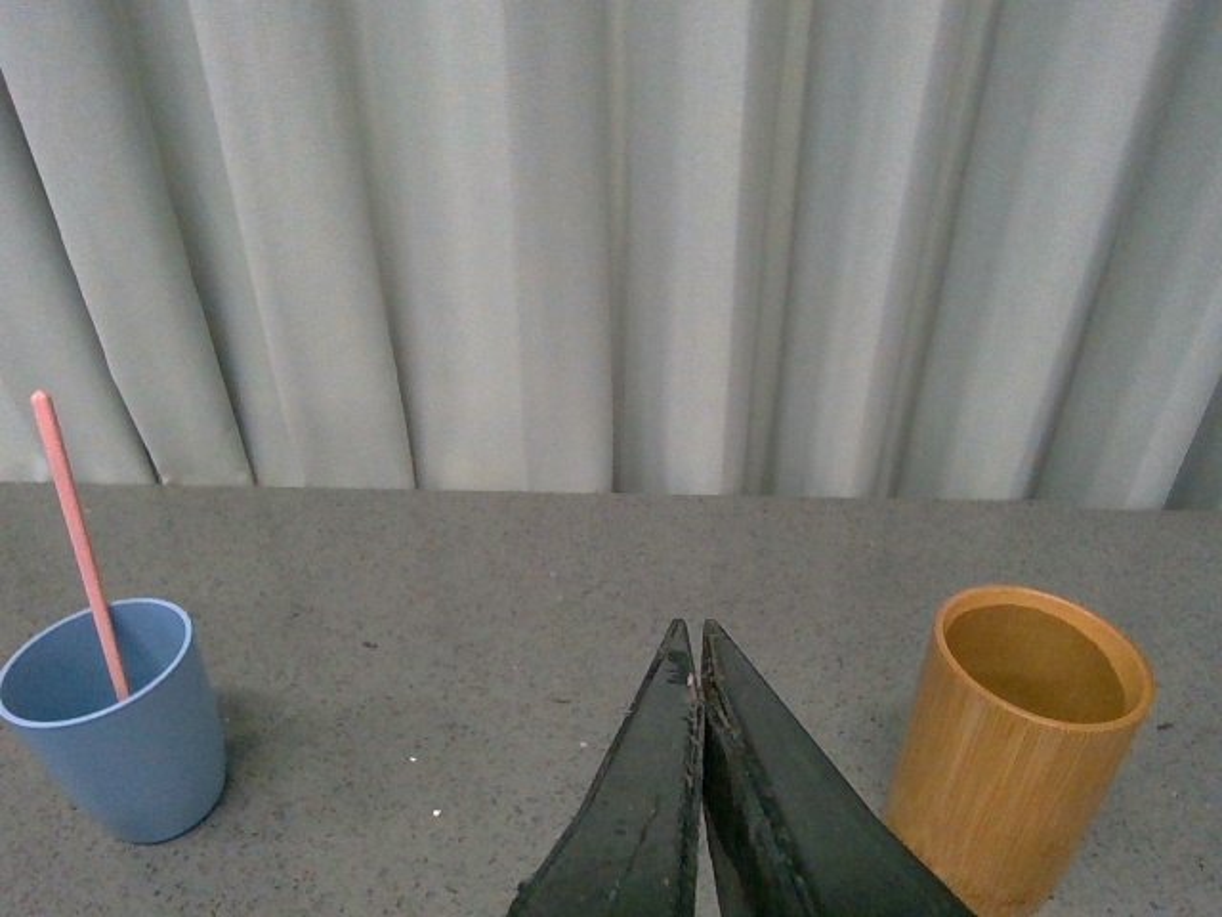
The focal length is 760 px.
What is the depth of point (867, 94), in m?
0.51
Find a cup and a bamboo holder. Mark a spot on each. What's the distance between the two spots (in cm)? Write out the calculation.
Cup: at (138, 759), depth: about 33.2 cm
Bamboo holder: at (974, 793), depth: about 30.9 cm
Difference in the image plane: about 35.8 cm
Depth difference = 33.2 - 30.9 = 2.3 cm
Distance = sqrt(difference in the image plane^2 + depth difference^2) = sqrt(35.8^2 + 2.3^2) = 35.9 cm
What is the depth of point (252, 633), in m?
0.50
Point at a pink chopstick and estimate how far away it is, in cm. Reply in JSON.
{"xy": [44, 409], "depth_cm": 29.4}
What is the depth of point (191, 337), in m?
0.58
